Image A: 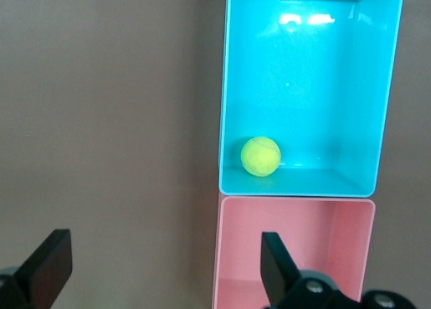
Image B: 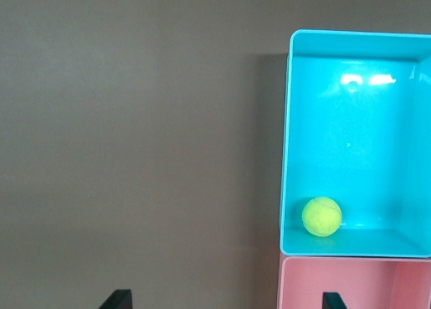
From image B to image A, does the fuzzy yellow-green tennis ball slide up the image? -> Yes
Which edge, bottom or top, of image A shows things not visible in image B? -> Bottom
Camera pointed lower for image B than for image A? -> No
